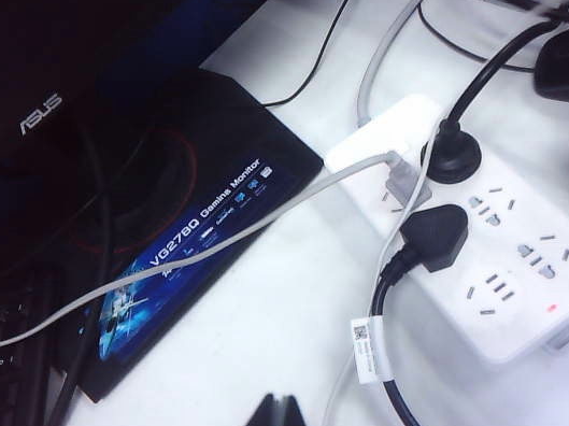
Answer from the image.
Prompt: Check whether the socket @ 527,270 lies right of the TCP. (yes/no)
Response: Yes.

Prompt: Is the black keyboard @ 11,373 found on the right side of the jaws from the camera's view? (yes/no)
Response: No.

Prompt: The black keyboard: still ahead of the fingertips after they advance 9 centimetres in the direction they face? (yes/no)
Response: Yes.

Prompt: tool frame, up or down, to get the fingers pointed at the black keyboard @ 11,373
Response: Down.

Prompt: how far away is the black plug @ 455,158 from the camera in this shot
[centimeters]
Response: Approx. 31.1 centimetres.

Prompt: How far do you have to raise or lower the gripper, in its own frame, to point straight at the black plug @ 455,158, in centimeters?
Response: Down by 4.7 centimetres.

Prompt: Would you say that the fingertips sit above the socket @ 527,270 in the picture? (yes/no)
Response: No.

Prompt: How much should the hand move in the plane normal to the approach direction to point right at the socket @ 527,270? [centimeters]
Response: Right by 12.0 centimetres, down by 8.7 centimetres.

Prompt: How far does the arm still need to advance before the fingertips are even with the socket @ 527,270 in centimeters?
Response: Approx. 15.8 centimetres.

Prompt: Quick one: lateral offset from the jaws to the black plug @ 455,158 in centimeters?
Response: Right by 8.9 centimetres.

